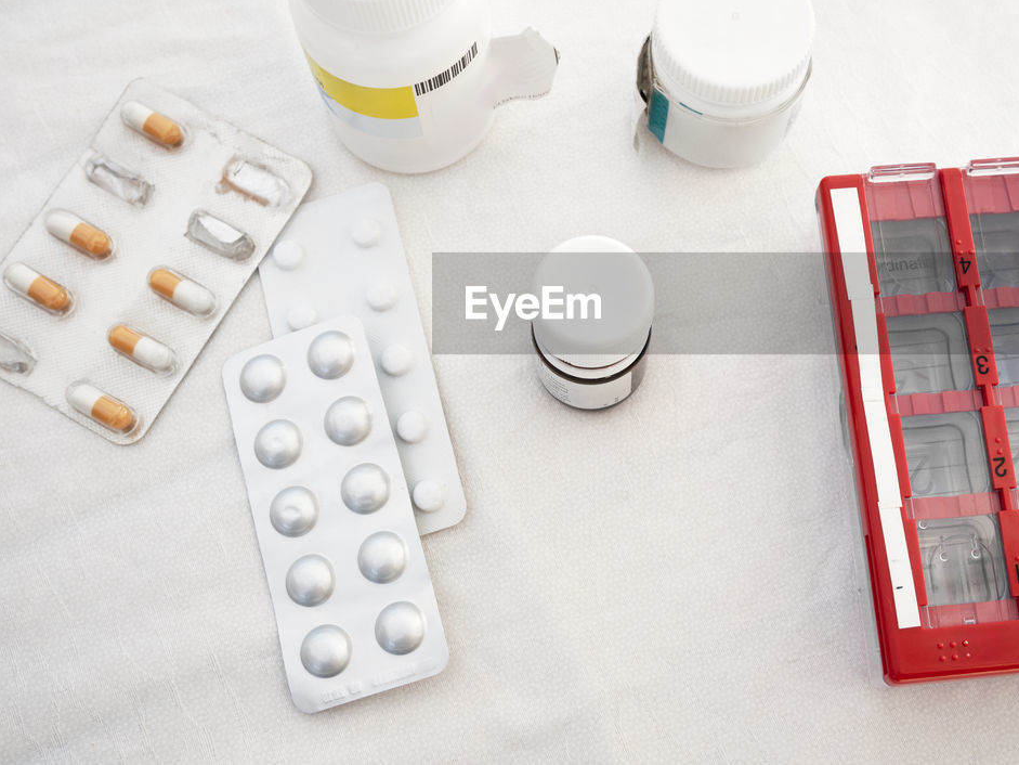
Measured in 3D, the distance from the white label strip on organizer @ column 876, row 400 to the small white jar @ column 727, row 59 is 91 mm.
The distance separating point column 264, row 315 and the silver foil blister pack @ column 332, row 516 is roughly 58 mm.
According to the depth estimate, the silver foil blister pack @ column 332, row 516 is 360 mm from the camera.
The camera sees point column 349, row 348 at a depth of 366 mm.
